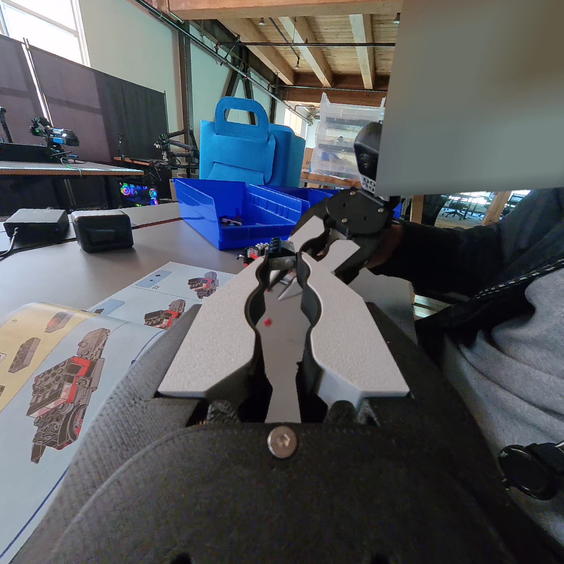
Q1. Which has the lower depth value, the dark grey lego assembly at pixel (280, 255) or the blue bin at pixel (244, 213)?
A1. the dark grey lego assembly

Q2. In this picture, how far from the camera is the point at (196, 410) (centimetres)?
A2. 6.1 cm

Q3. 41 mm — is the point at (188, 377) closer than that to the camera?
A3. no

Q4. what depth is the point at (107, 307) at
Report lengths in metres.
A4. 0.274 m

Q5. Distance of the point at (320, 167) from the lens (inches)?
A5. 72.8 in

